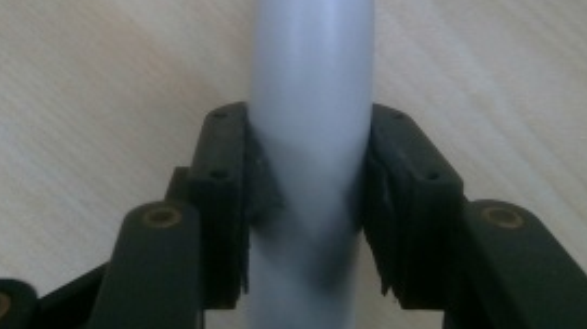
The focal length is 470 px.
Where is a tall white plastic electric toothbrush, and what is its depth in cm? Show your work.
Location: (308, 104)
Edge pixels: (250, 108), (369, 108)
Apparent size = 369 − 250 = 119 px
Real size ≈ 2.3 cm
Distance = focal length × real size / apparent size = 470 × 2.3 / 119 = 9.1 cm
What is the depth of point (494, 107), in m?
0.134
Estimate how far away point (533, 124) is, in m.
0.134
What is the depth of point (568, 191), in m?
0.136
